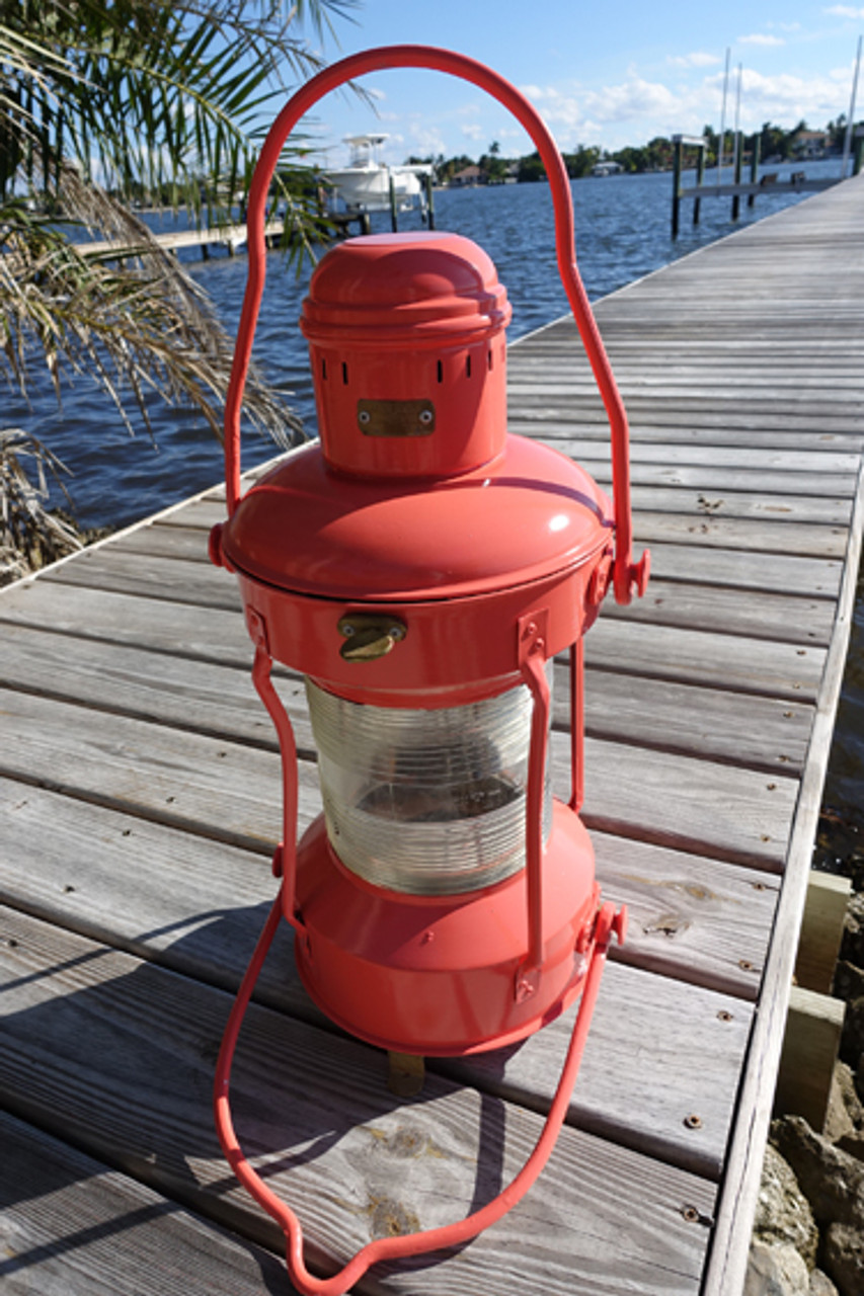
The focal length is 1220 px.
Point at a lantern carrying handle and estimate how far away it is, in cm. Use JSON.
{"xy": [563, 248], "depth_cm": 77.5}
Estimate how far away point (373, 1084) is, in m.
0.942
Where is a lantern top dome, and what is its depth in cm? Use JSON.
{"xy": [405, 291], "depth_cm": 75.0}
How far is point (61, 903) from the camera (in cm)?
113.7
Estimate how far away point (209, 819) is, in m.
1.236
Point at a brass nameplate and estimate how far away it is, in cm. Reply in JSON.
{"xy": [396, 417], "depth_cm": 77.8}
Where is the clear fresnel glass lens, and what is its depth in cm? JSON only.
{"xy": [425, 791], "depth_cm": 89.5}
